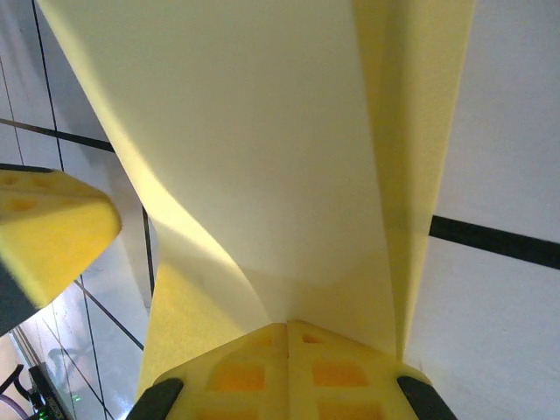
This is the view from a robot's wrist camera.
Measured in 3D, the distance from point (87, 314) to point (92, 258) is 13.3 cm.
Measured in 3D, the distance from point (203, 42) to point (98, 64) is 7.2 cm.
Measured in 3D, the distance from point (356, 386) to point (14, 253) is 10.9 cm.
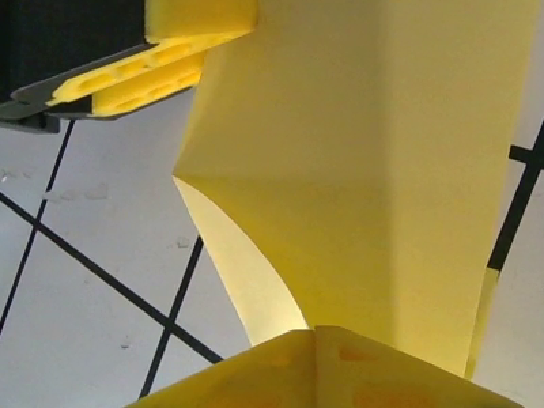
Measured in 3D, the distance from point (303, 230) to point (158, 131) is 9.5 cm.
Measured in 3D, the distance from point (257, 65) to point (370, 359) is 11.7 cm.
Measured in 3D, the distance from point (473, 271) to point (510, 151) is 3.4 cm.
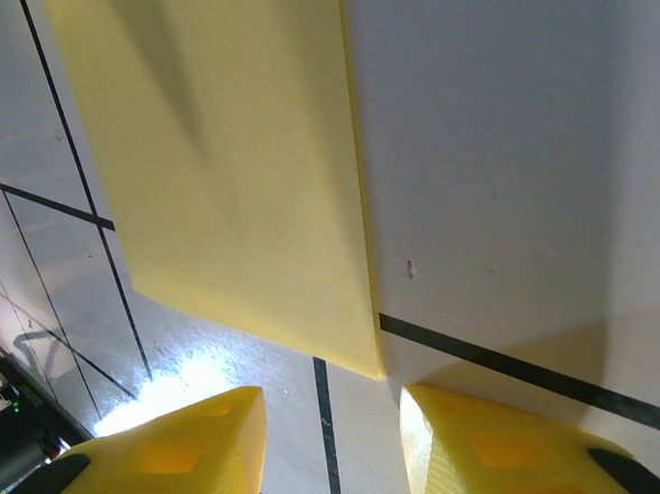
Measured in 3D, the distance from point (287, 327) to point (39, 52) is 11.3 cm.
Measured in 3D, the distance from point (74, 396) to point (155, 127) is 28.2 cm.
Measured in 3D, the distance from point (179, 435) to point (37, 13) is 12.5 cm.
